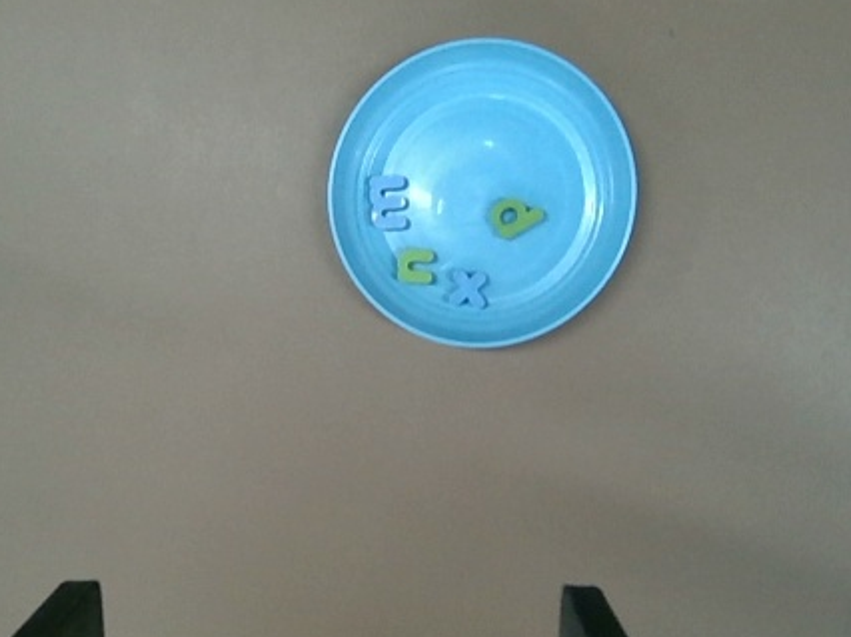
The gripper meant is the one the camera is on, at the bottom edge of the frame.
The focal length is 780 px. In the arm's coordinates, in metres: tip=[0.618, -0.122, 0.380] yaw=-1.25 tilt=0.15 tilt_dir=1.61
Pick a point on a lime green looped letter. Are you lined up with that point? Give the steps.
Lime green looped letter: pixel (514, 216)
Where the gripper would land: (442, 397)
Error right in the image ~ 0.050 m
Error up in the image ~ 0.123 m
Image right, in the arm's axes = (cos(yaw), sin(yaw)) = (cos(-1.25), sin(-1.25)) = (0.315, -0.949)
Image up, in the arm's axes = (-sin(yaw), cos(yaw)) = (0.949, 0.315)
Move = error right * image right + error up * image up = 0.050 * (0.315, -0.949) + 0.123 * (0.949, 0.315) = (0.132, -0.009) m
Goal = tip + move = (0.618, -0.122) + (0.132, -0.009) = (0.750, -0.131) m
Length of the move = sqrt(0.132**2 + (-0.009)**2) = 0.132 m
Lined up (within 0.02 m)? 0.132 >= 0.02, so no
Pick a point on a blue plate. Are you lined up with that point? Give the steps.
Blue plate: pixel (482, 176)
Where the gripper would land: (442, 397)
Error right in the image ~ 0.029 m
Error up in the image ~ 0.151 m
Image right, in the arm's axes = (cos(yaw), sin(yaw)) = (cos(-1.25), sin(-1.25)) = (0.315, -0.949)
Image up, in the arm's axes = (-sin(yaw), cos(yaw)) = (0.949, 0.315)
Move = error right * image right + error up * image up = 0.029 * (0.315, -0.949) + 0.151 * (0.949, 0.315) = (0.152, 0.020) m
Goal = tip + move = (0.618, -0.122) + (0.152, 0.020) = (0.770, -0.102) m
Length of the move = sqrt(0.152**2 + 0.020**2) = 0.153 m
Lined up (within 0.02 m)? 0.153 >= 0.02, so no
